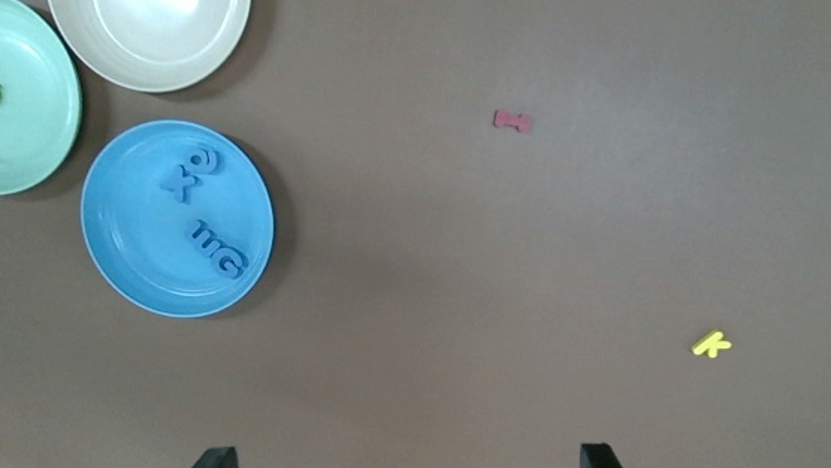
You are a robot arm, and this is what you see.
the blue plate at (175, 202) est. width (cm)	19.0
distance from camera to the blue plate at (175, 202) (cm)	58.9
